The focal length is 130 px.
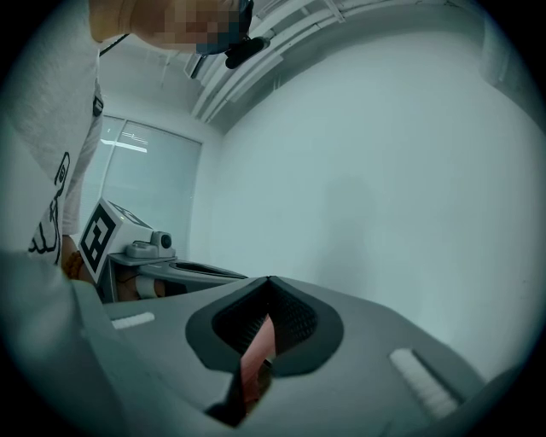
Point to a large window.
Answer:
(149, 184)

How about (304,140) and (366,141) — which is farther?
(304,140)

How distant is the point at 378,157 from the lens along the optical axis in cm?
46.5

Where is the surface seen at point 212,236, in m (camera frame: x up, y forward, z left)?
(-0.229, 1.297, 0.632)

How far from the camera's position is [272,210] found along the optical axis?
92.9 centimetres

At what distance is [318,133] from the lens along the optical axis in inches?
27.86

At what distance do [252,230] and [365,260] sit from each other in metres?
0.839

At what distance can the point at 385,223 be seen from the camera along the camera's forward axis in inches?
17.39

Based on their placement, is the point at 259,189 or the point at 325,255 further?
the point at 259,189

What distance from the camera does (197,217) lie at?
1.332 metres

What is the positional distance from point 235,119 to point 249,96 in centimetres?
40.6

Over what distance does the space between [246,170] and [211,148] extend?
100.2cm

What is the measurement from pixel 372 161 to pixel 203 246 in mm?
1538

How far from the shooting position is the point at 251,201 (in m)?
1.128

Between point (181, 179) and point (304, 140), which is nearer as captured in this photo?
point (304, 140)

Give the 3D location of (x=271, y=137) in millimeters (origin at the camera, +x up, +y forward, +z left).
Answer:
(687, 1028, -9)

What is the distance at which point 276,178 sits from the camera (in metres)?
0.934

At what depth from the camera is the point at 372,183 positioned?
0.489 m
